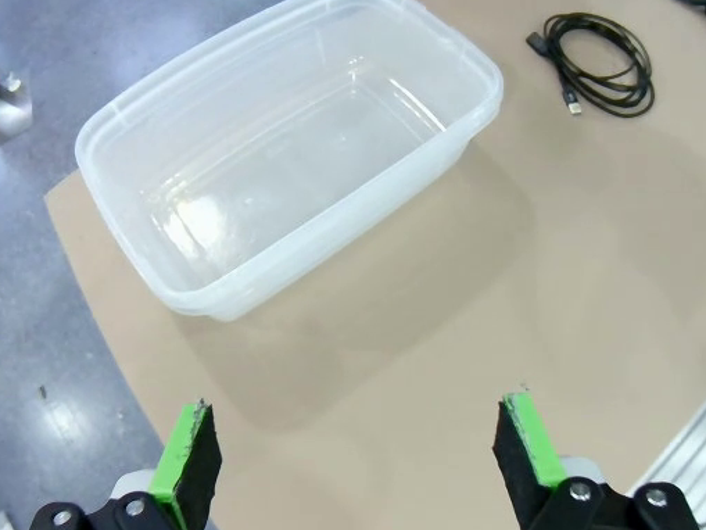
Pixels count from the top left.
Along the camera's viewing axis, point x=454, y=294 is 18 inches out.
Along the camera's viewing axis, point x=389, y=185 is 14 inches out.
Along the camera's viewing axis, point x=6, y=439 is 49 inches out.
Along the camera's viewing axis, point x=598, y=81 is 21 inches out.
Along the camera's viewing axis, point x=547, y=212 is 19 inches out.
